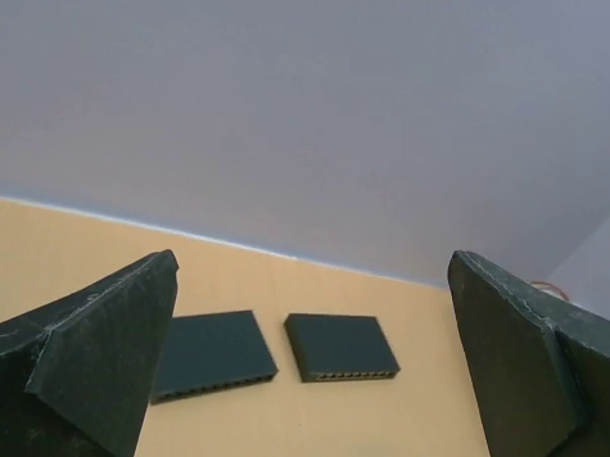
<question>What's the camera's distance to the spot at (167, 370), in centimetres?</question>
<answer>About 58.2 centimetres.</answer>
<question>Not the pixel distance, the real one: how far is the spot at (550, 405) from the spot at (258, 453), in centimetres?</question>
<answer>Somewhere around 55.3 centimetres.</answer>
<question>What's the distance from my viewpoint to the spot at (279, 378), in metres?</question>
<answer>The depth is 0.669 metres.</answer>
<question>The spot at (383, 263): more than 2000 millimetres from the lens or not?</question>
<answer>No</answer>
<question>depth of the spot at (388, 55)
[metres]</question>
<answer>That's 0.650 metres.</answer>
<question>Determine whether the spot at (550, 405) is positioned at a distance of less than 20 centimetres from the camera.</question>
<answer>Yes</answer>
